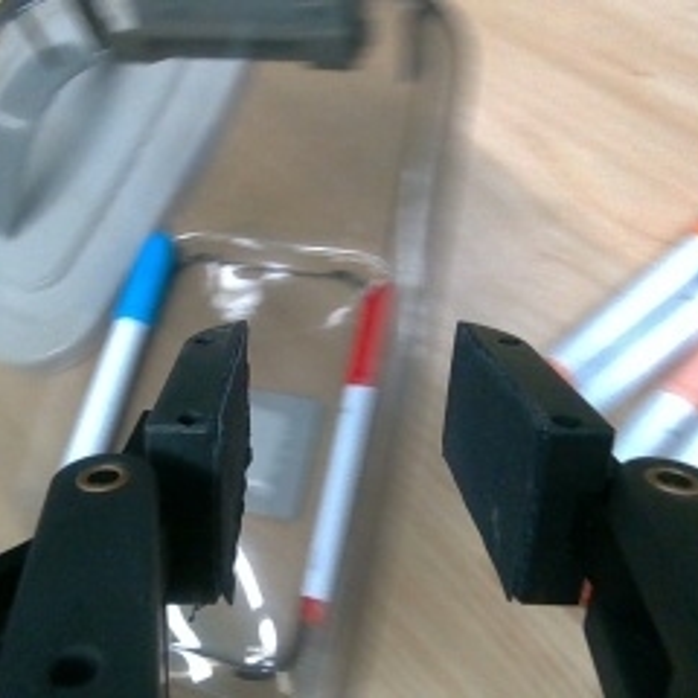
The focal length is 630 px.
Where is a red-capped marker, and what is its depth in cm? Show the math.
Position in the image: (353, 420)
Edge pixels: (310, 624), (383, 286)
Size in pixels = sqrt((383 - 310)^2 + (624 - 286)^2) = 346 px
Real size ≈ 13.7 cm
Depth = focal length * real size / size in pixels = 630 * 13.7 / 346 = 24.9 cm
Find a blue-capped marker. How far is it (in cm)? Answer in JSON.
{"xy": [135, 312], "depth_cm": 28.9}
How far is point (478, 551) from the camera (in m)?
0.237
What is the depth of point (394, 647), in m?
0.231
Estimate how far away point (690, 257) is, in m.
0.247
